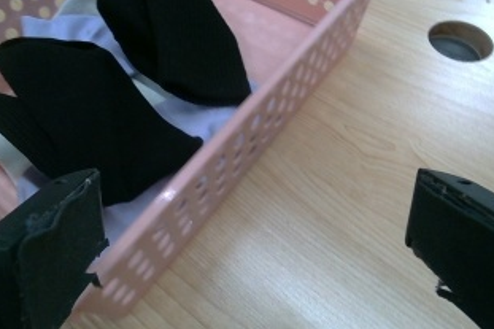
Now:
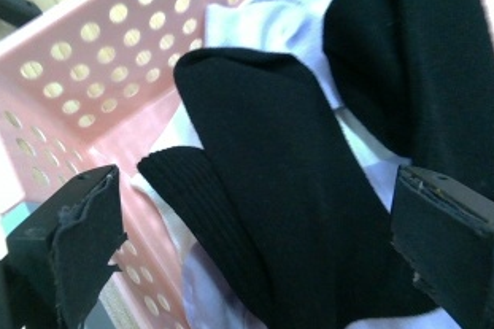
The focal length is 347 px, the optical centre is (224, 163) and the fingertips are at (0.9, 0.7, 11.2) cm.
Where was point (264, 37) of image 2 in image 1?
[73, 37]
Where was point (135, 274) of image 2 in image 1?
out of view
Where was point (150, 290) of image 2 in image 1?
out of view
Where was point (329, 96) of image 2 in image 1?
[125, 67]
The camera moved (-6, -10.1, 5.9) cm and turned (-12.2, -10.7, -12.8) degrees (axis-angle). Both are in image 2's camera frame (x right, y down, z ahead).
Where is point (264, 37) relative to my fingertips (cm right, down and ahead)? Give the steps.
Same point in image 1: (73, 37)
Lens distortion: small
With the camera's turn undone = (73, 37) rotated by (12.2, 10.7, 12.8) degrees = (173, -71)
Shift in y = -71 − 37 = -108 px
Pixels from centre = -71 − 163 = -234 px
Depth = (focal length × move down − pixels from centre × move ahead) / shift = (347 × (-10.1) − (-234) × 5.9) / (-108) = (-3504.7 − (-1380.6)) / (-108) = -2124.1 / (-108) = 19.7 cm
Right of the camera = (x − centre x) × depth / focal length = (264 − 224) × 19.7 / 347 = 2.3 cm
Down from the camera = (y − centre y) × depth / focal length = (37 − 163) × 19.7 / 347 = -7.2 cm
From the fingertips = (right, down, depth) − fingertips = (2.3, -7.2, 19.7) − (0.9, 0.7, 11.2) = (1.4, -7.9, 8.5) cm
Between the fingers? no
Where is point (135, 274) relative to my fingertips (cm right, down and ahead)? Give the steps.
Same point in image 1: out of view, so can't triangulate
Depth by eye ≈ 15.5 cm
Right of the camera = (x − centre x) × depth / focal length = (135 − 224) × 15.5 / 347 = -4.0 cm
Down from the camera = (y − centre y) × depth / focal length = (274 − 163) × 15.5 / 347 = 5.0 cm
From the fingertips = (right, down, depth) − fingertips = (-4.0, 5.0, 15.5) − (0.9, 0.7, 11.2) = (-4.9, 4.3, 4.3) cm
Between the fingers? no
